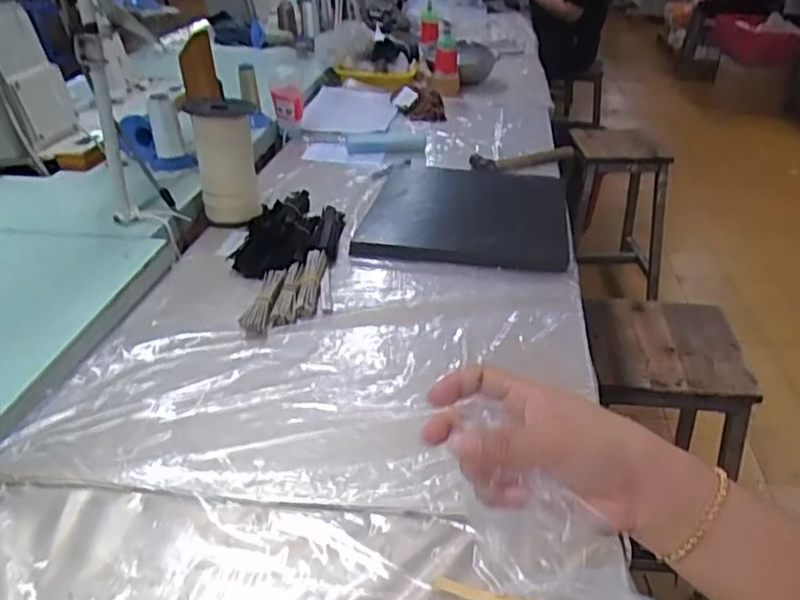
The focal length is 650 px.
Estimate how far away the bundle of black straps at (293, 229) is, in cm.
87.9
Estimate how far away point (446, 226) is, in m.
0.990
